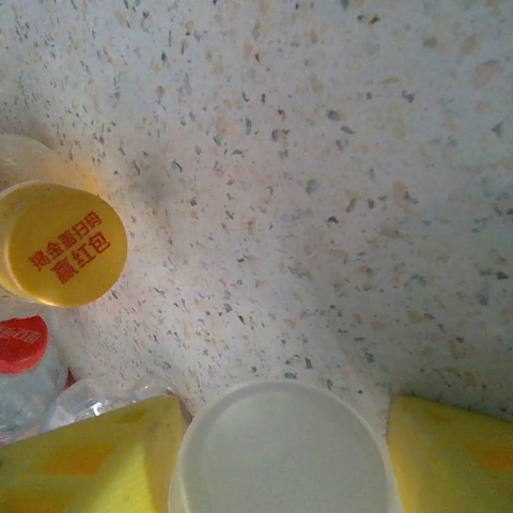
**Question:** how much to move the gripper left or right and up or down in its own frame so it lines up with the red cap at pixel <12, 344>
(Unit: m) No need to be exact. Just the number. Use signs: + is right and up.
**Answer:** -0.13, -0.05

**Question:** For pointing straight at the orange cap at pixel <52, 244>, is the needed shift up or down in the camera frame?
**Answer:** up

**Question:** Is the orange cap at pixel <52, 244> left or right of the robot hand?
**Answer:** left

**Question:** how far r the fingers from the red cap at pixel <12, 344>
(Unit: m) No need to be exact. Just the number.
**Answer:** 0.16

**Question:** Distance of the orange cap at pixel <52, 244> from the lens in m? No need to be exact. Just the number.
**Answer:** 0.10

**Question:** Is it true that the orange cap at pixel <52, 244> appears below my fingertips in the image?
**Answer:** no

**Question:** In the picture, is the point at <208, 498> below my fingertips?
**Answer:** yes

